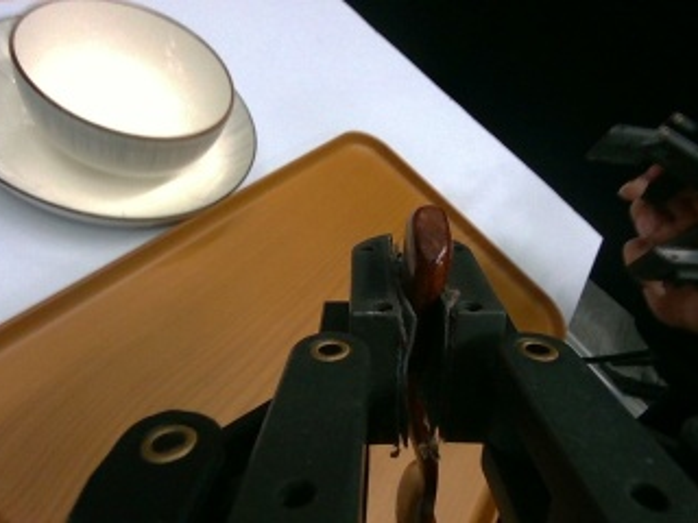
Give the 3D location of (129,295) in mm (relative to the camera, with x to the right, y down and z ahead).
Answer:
(-124, 19, 271)

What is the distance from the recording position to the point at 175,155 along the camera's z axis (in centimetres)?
27.2

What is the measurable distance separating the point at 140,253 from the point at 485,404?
0.25 metres

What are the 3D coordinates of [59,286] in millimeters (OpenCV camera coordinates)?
(-156, 14, 260)

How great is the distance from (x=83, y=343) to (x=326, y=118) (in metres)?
0.29

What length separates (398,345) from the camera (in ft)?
0.27

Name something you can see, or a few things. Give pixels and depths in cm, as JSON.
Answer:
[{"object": "spoon handle", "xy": [426, 256], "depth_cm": 8.4}]

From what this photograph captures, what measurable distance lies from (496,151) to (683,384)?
30.8cm

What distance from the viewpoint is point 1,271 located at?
25.1 centimetres

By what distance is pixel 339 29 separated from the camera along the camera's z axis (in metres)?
0.55

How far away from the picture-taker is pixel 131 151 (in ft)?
0.83

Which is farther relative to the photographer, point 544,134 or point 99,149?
point 544,134

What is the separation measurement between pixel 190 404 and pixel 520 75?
3.606 feet

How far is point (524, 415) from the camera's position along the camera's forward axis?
0.06 meters

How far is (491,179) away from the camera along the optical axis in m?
0.52

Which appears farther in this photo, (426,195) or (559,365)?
(426,195)

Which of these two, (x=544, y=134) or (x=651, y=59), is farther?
(x=544, y=134)

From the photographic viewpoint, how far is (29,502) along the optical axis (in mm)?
203
